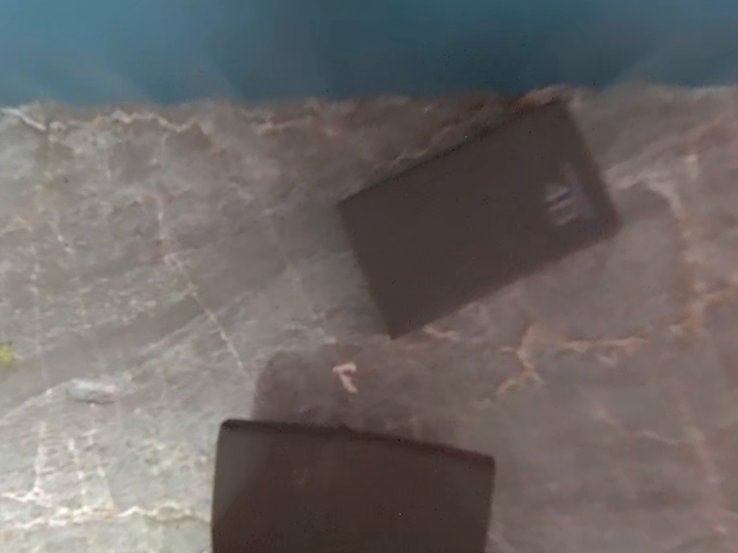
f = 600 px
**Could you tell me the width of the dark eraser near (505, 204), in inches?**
0.9 inches

